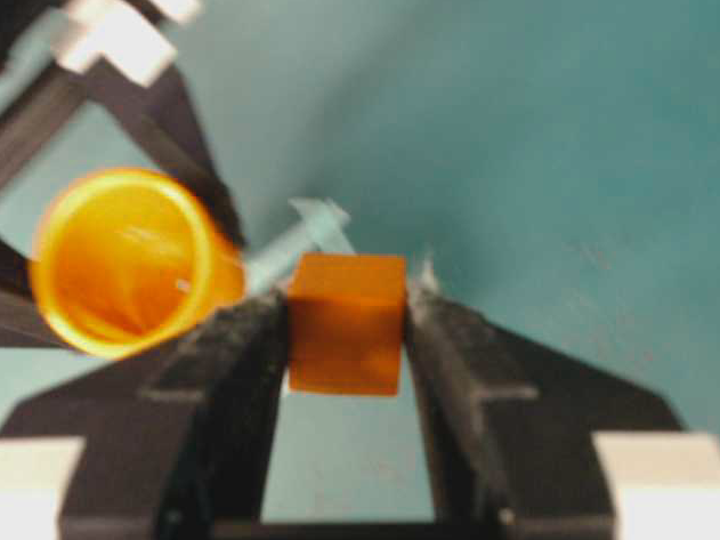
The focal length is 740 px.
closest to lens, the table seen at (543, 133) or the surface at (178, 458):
The surface at (178, 458)
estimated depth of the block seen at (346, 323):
6 inches
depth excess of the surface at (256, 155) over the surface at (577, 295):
2 inches
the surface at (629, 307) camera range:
11 inches
